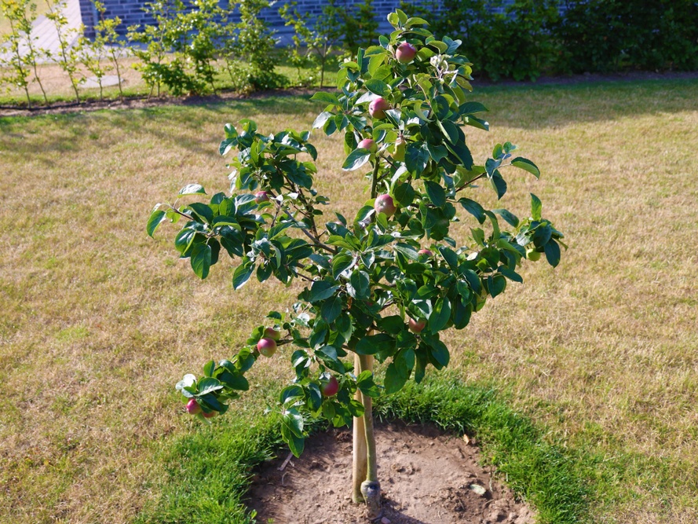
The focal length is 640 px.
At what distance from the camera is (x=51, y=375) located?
3.25 meters

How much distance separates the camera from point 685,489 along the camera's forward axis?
2589 millimetres

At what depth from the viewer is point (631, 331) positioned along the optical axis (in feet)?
11.7

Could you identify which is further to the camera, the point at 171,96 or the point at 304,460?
the point at 171,96

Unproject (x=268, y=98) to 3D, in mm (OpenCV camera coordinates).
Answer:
(-986, -2010, 7929)

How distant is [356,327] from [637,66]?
9137mm

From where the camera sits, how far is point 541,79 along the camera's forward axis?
8.99m

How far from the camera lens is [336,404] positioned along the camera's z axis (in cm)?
188

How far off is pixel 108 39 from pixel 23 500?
10.1m

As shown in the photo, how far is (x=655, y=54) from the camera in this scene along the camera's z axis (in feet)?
29.4

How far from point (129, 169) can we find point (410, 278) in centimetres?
467

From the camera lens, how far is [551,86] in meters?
8.61

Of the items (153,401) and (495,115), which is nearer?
(153,401)

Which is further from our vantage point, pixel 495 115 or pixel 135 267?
pixel 495 115

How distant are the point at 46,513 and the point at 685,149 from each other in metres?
6.06

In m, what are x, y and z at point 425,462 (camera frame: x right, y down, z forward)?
(0.33, 0.85, 2.73)

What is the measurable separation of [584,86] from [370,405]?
746cm

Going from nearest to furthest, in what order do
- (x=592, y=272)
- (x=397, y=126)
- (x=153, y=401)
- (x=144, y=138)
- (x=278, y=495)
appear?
(x=397, y=126) → (x=278, y=495) → (x=153, y=401) → (x=592, y=272) → (x=144, y=138)

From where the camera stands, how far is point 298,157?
19.1 feet

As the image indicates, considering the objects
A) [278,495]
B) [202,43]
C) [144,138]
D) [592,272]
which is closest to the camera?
[278,495]

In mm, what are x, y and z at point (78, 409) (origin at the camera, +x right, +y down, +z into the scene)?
(-1274, 696, 3038)

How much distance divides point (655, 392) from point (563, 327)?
0.62 metres

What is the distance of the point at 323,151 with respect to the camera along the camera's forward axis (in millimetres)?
6332
